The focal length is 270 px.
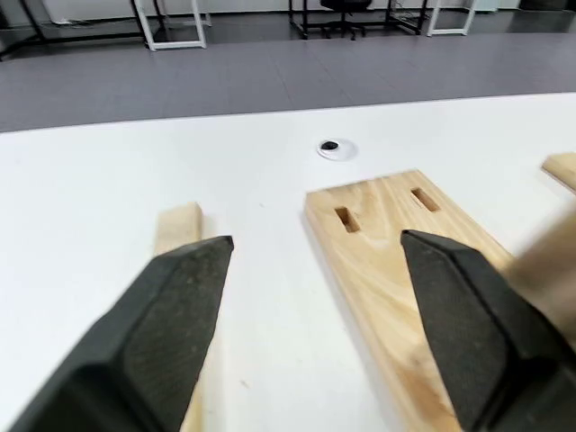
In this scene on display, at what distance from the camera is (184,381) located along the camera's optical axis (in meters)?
0.066

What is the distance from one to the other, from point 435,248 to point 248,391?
0.164 metres

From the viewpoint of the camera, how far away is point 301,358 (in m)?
0.196

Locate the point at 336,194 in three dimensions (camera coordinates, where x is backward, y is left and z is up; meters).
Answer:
(-0.282, -0.041, 0.036)

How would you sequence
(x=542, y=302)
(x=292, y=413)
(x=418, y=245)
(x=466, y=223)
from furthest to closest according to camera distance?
(x=466, y=223)
(x=292, y=413)
(x=418, y=245)
(x=542, y=302)

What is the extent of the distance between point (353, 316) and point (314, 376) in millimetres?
53

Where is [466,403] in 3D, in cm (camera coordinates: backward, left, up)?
(-6.2, -3.9, -4.0)

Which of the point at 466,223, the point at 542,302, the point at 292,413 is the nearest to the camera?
the point at 542,302

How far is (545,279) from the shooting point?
0.063 meters

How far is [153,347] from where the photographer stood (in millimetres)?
55

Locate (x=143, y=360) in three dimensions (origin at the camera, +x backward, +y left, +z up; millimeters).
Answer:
(-51, 29, -25)

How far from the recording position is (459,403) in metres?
0.065

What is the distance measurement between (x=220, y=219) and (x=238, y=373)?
16.3 cm

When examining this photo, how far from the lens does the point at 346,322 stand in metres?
0.212

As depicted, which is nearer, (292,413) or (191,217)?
(292,413)

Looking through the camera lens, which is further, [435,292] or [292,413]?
[292,413]

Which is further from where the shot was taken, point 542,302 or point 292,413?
point 292,413

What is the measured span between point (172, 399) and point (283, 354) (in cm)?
14.9

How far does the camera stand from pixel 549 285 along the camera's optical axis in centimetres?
6.1

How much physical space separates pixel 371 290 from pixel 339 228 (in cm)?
6.7

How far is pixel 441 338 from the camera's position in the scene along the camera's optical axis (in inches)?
2.80

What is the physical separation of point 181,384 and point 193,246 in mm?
35

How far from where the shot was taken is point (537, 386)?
1.85 inches
